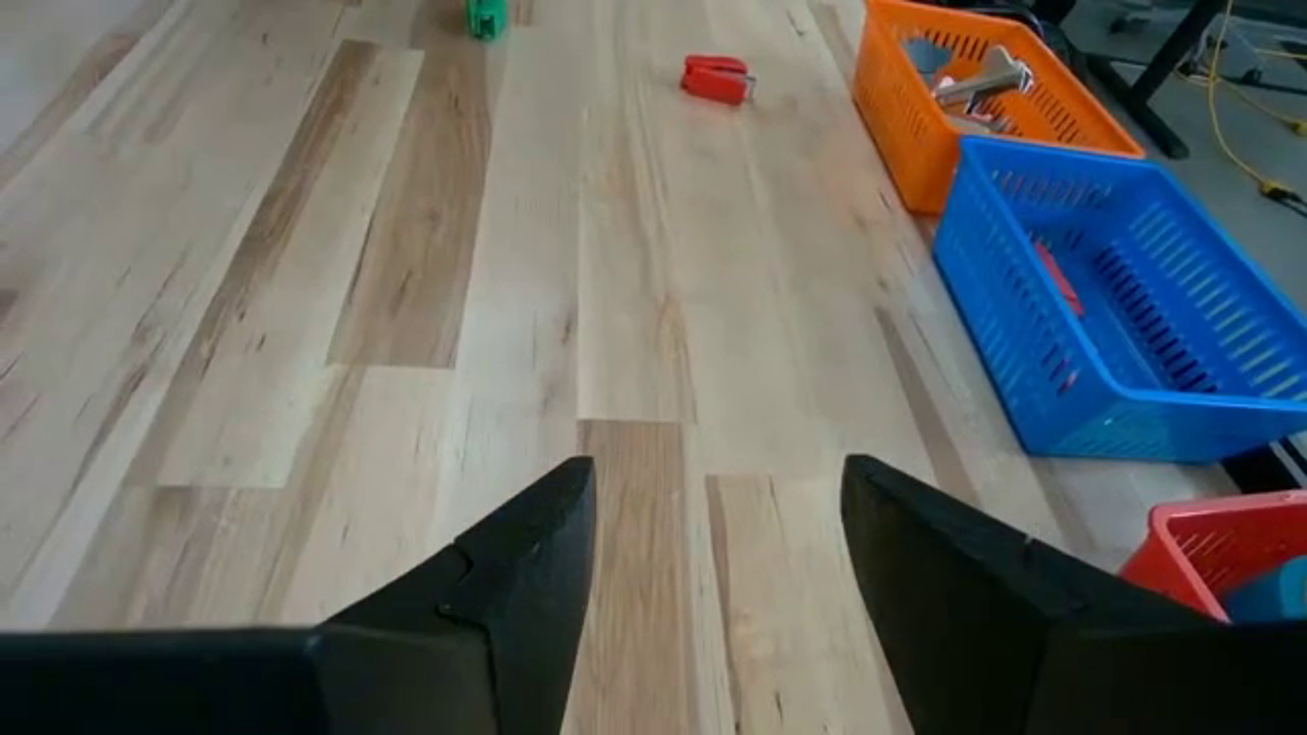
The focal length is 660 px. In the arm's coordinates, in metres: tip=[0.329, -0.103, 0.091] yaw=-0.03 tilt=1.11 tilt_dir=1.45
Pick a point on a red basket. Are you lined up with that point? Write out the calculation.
Red basket: at (1218, 542)
Where the gripper would land, going straight down: (639, 679)
Offset right in the image ≈ 0.169 m
Offset up in the image ≈ 0.036 m
Image right, in the arm's axes = (cos(yaw), sin(yaw)) = (cos(-0.03), sin(-0.03)) = (1.000, -0.030)
Image up, in the arm's axes = (-sin(yaw), cos(yaw)) = (0.030, 1.000)
Move = offset right × image right + offset up × image up = 0.169 × (1.000, -0.030) + 0.036 × (0.030, 1.000) = (0.170, 0.031) m
New position = tip + move = (0.329, -0.103) + (0.170, 0.031) = (0.499, -0.072) m
Distance to move = √(0.170² + 0.031²) = 0.173 m
Lined up (within 0.02 m)? 0.173 ≥ 0.02, so no
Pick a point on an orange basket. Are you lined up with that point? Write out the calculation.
Orange basket: at (1054, 115)
Where the gripper would land, going straight down: (639, 679)
Offset right in the image ≈ 0.224 m
Offset up in the image ≈ 0.307 m
Image right, in the arm's axes = (cos(yaw), sin(yaw)) = (cos(-0.03), sin(-0.03)) = (1.000, -0.030)
Image up, in the arm's axes = (-sin(yaw), cos(yaw)) = (0.030, 1.000)
Move = offset right × image right + offset up × image up = 0.224 × (1.000, -0.030) + 0.307 × (0.030, 1.000) = (0.233, 0.300) m
New position = tip + move = (0.329, -0.103) + (0.233, 0.300) = (0.562, 0.197) m
Distance to move = √(0.233² + 0.300²) = 0.380 m
Lined up (within 0.02 m)? 0.380 ≥ 0.02, so no
